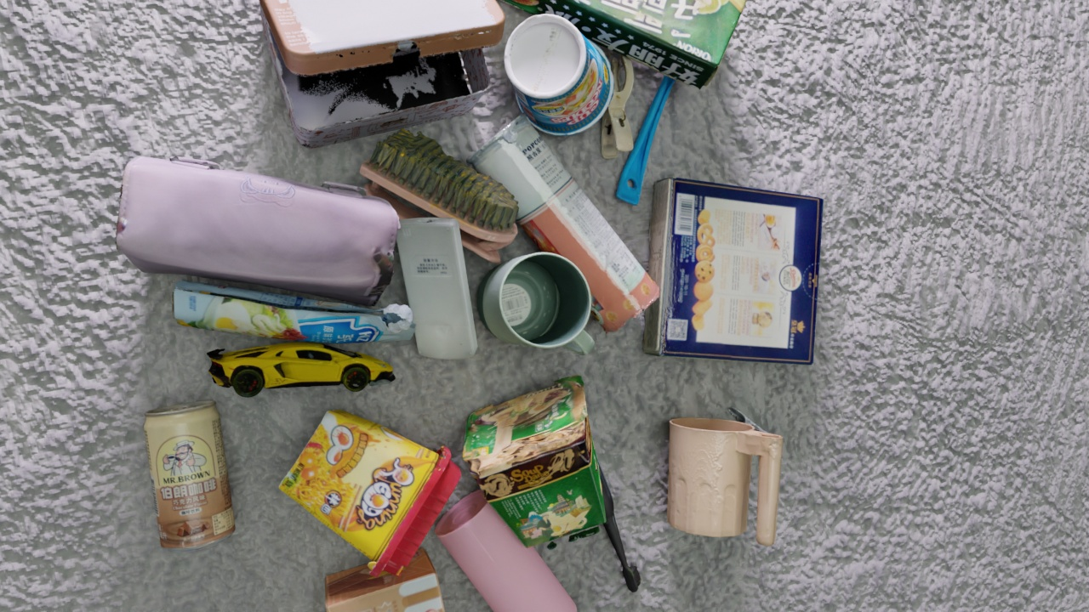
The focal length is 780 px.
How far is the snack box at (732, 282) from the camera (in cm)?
81.2
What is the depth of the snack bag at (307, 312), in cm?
65.5
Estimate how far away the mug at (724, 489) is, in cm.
76.7
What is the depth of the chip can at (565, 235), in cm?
74.4
